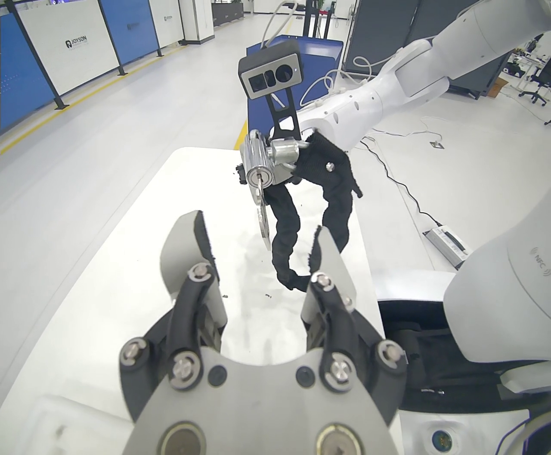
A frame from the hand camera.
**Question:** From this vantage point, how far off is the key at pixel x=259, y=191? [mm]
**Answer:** 138

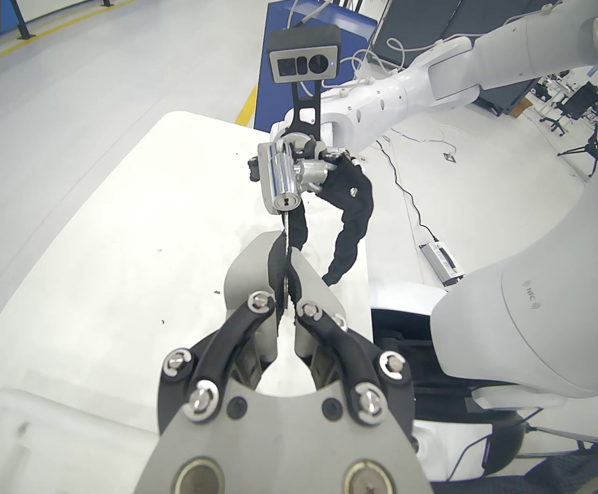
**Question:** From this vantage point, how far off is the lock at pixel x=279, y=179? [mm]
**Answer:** 124

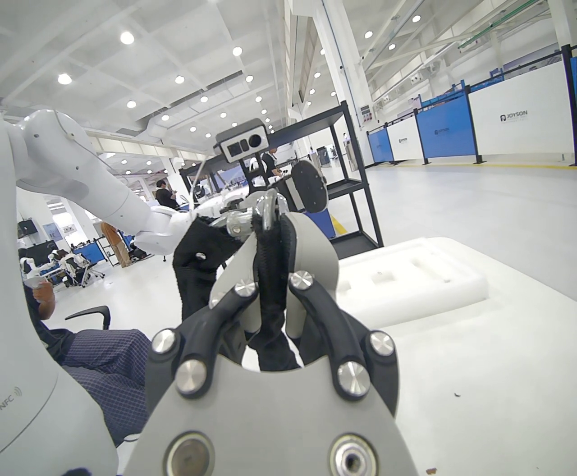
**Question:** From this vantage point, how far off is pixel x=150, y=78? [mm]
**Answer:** 4821

